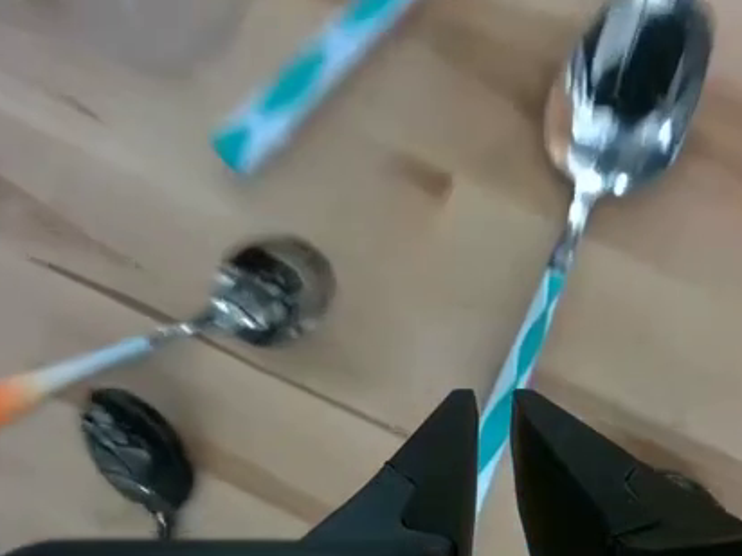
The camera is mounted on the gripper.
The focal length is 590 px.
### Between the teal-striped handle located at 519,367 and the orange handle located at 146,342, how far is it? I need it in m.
~0.129 meters

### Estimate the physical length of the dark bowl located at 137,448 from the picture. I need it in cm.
~4.9 centimeters

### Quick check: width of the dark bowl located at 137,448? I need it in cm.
~2.7 centimeters

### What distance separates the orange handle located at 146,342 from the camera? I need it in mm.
~203 millimeters

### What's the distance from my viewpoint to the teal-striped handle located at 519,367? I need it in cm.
~19.2 centimeters

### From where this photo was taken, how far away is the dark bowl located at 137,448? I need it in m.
~0.192 meters

